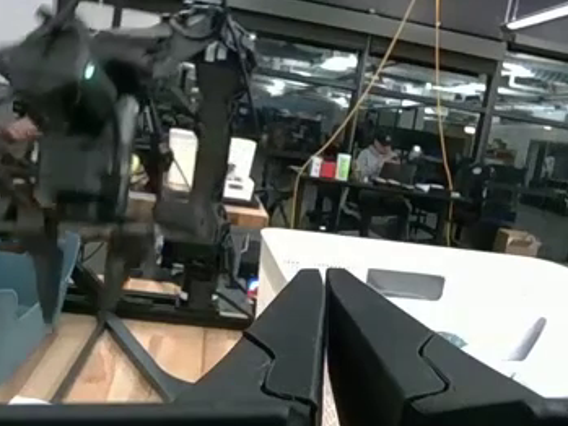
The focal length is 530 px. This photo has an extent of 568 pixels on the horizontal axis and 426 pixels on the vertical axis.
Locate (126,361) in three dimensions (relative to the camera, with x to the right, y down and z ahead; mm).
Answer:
(-191, 180, 639)

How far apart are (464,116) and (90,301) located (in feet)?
15.685

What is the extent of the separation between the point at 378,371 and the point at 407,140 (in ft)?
16.780

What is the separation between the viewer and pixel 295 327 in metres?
0.077

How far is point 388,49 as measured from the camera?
4914 mm

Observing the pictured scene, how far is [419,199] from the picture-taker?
485.0 centimetres

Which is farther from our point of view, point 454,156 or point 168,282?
point 454,156

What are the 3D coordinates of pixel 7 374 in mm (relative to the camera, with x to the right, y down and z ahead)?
(-291, 170, 553)

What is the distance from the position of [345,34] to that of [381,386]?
16.826 ft

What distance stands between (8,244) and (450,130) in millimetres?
4960

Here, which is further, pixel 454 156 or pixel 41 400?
pixel 454 156

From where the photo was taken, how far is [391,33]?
489.1cm

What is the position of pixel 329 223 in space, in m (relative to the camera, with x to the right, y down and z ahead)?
(0.414, 0.093, 4.811)

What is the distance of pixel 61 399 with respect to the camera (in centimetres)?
53.8

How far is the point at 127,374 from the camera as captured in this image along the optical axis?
60.9 centimetres

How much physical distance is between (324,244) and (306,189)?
4273 millimetres

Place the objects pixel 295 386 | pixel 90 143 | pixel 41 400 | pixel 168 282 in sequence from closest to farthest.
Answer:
pixel 295 386 → pixel 90 143 → pixel 41 400 → pixel 168 282

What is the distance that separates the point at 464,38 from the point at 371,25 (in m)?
0.888

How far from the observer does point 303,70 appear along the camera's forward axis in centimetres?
489.0

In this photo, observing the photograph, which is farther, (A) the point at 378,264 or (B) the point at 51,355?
(B) the point at 51,355

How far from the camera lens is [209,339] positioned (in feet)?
2.446

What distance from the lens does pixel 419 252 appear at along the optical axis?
49.9cm

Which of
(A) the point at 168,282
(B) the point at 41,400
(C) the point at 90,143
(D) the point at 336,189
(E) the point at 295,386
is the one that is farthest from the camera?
(D) the point at 336,189
